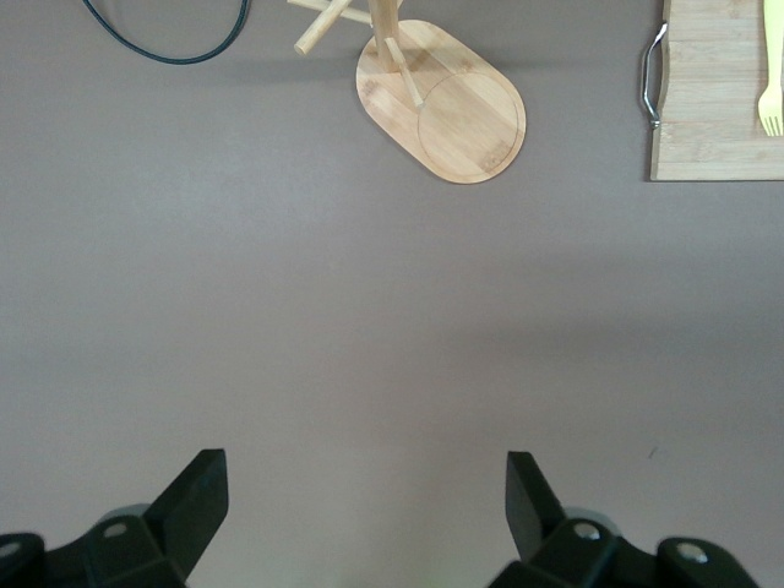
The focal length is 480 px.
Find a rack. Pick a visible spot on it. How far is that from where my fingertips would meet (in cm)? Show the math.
Where the fingertips would meet: at (366, 478), depth ~ 16.4 cm
Rack: at (447, 103), depth ~ 56.2 cm
Forward = object depth - fingertip depth = 56.2 - 16.4 = 39.8 cm
Right of the fingertips ~ 7.2 cm
Down from the fingertips ~ -29.5 cm
Straight-line distance = sqrt(forward**2 + right**2 + down**2) = sqrt(39.8**2 + 7.2**2 + (-29.5)**2) = 50.1 cm
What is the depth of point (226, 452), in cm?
65.1
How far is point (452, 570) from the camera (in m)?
0.67
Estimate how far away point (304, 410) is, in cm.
63.9
